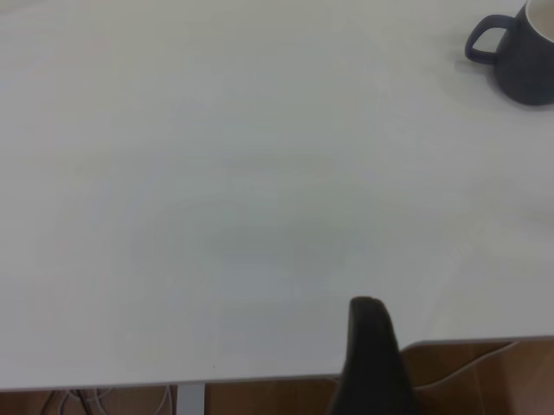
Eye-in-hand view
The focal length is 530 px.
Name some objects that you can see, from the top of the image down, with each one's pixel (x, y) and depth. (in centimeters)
- dark gray mug: [523, 62], 51.0 cm
- white cable: [168, 392], 117.0 cm

